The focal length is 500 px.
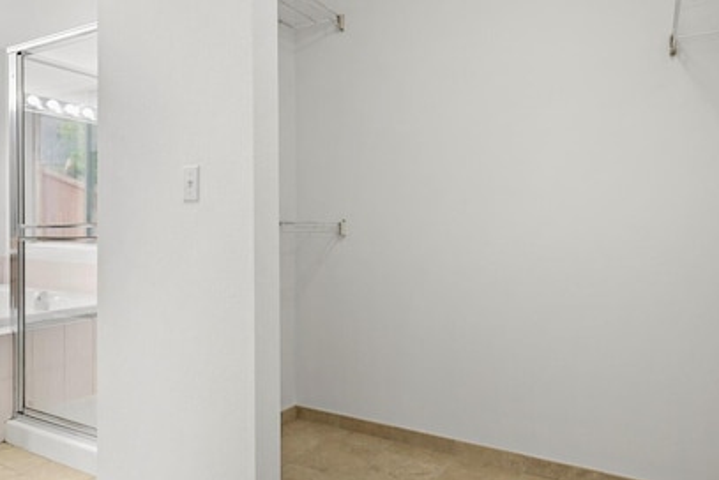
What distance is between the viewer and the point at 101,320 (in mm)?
1776

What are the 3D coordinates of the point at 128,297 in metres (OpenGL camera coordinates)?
(-0.79, -0.19, -1.70)

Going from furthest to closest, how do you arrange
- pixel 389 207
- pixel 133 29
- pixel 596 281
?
pixel 389 207
pixel 596 281
pixel 133 29

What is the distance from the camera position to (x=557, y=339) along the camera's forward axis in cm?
207

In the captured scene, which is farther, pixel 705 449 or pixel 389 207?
pixel 389 207

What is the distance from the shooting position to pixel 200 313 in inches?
60.7

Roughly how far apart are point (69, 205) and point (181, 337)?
1.21 metres

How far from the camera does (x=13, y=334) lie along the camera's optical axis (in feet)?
8.02

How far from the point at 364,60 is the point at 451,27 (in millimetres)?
466

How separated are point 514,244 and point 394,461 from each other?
1.11 meters

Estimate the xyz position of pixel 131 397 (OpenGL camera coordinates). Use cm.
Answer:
(-78, -54, -171)

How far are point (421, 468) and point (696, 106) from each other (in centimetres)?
181

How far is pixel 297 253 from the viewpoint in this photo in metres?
2.75

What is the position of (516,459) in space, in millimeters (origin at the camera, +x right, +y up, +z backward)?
(682, -950, -2143)

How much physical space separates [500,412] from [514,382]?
6.1 inches

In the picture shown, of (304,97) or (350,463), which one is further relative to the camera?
(304,97)

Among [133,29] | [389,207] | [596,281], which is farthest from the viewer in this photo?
[389,207]

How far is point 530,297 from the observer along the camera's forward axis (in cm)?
212

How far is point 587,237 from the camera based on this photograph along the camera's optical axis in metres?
2.00

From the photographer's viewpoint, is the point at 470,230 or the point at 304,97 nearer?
the point at 470,230

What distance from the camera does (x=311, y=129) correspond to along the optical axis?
2679 mm

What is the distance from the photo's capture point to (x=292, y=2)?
2.48m

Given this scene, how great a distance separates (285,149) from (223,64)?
122 cm
